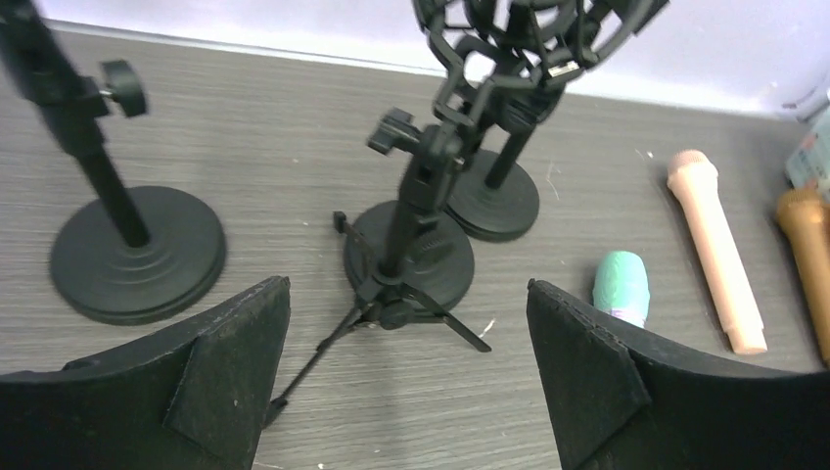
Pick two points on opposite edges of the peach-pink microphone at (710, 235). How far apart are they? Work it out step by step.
Real size ≈ 22.8 cm
Opposite edges: (683, 152), (751, 354)
Size in the image = √((751 - 683)² + (354 - 152)²) = 213 px
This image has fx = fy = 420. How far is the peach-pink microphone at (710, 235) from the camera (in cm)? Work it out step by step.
Distance from the camera = focal length × real size / size in the image = 420 × 22.8 / 213 = 45.0 cm
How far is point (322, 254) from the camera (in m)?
0.348
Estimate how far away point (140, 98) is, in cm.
21.5
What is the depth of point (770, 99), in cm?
68.3
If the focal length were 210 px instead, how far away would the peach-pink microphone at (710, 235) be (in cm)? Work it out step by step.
Distance from the camera = focal length × real size / size in the image = 210 × 22.8 / 213 = 22.5 cm
